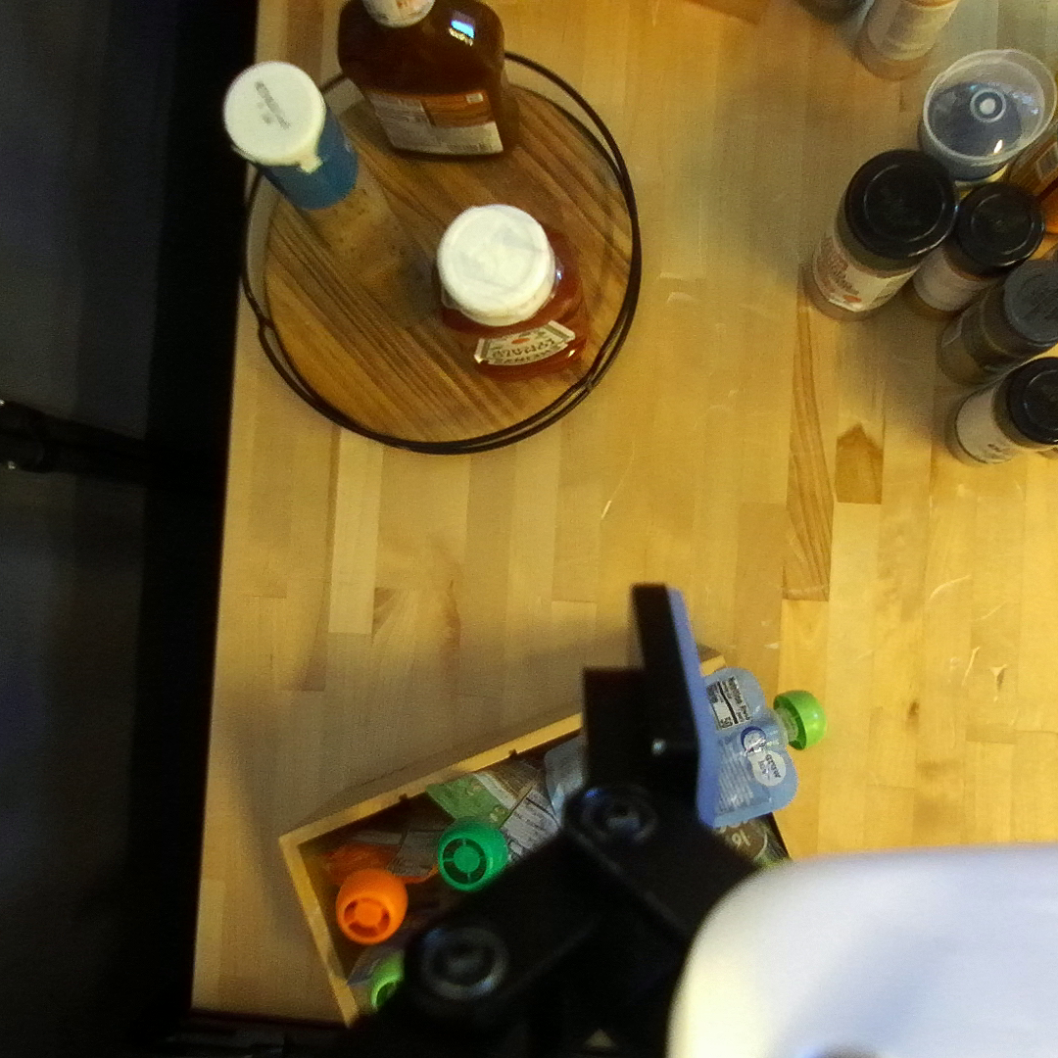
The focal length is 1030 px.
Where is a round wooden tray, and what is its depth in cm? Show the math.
Pixel: (369, 358)
Opposite edges: (245, 290), (638, 231)
Size in pixels = √((638 − 245)² + (290 − 231)²) = 397 px
Real size ≈ 24.8 cm
Distance from the camera = focal length × real size / size in pixels = 1030 × 24.8 / 397 = 64.3 cm
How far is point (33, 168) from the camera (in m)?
0.717
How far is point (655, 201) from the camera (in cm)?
64.4
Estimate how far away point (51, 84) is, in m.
0.730
